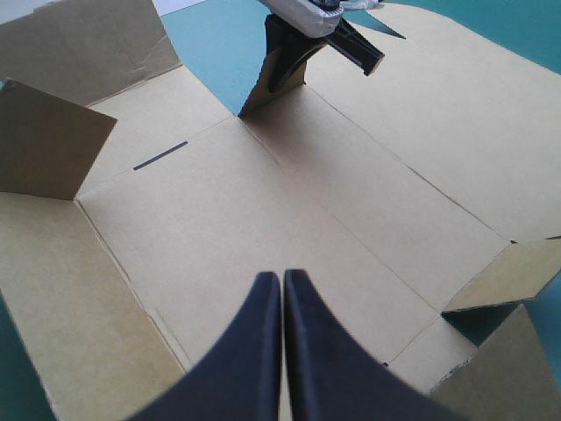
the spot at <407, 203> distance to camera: 41.4 centimeters
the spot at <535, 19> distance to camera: 63.4 centimeters
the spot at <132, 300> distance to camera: 35.5 centimeters
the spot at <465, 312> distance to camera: 33.7 centimeters
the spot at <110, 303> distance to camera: 32.7 centimeters
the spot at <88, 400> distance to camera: 23.7 centimeters
